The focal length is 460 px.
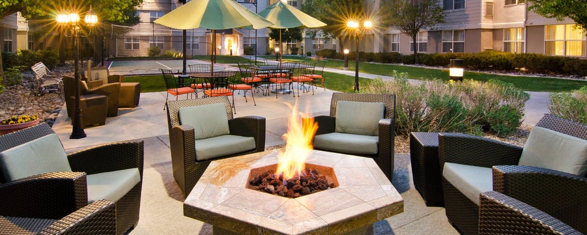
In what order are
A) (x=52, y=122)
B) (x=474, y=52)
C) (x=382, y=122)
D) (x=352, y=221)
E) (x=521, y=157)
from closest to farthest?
(x=352, y=221)
(x=521, y=157)
(x=382, y=122)
(x=52, y=122)
(x=474, y=52)

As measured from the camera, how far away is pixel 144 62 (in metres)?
32.8

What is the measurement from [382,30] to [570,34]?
15.5 meters

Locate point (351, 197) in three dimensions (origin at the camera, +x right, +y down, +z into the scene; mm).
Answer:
(426, 590, 3372)

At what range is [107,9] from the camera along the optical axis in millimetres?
17371

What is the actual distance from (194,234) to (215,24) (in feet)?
20.7

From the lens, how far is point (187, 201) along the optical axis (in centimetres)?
329

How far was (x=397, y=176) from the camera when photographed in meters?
5.46

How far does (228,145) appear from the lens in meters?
5.17

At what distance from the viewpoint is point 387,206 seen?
3248mm

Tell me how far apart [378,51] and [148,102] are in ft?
90.5

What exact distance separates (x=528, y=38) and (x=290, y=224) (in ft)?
83.1

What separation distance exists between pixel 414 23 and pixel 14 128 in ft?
88.0

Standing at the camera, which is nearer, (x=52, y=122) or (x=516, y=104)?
(x=516, y=104)

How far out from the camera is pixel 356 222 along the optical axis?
3068 millimetres

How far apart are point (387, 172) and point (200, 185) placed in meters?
2.28

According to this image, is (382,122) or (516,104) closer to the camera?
(382,122)

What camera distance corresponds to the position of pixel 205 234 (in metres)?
3.91

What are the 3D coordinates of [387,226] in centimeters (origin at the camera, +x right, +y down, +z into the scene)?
(84, 96, 406)

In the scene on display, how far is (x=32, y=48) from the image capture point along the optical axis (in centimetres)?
3082

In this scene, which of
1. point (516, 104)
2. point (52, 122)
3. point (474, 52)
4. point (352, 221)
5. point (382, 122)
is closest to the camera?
point (352, 221)

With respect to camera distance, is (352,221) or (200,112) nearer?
(352,221)

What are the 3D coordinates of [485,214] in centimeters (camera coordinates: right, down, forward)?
(113, 57, 270)
